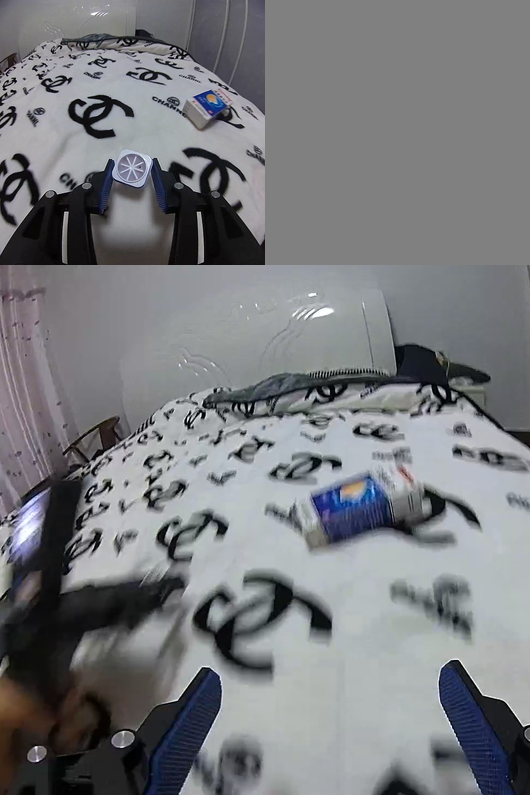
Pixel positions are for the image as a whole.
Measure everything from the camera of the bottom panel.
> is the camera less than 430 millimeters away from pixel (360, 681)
Yes.
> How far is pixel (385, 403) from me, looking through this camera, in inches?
It's about 27.7 inches away.
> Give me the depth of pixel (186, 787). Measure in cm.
Close to 14.5 centimeters.
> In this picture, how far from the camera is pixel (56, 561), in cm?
16.9 centimeters.
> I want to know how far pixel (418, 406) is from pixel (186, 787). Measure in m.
Somewhere around 0.763 meters.
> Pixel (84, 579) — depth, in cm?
42.0 centimeters or so.
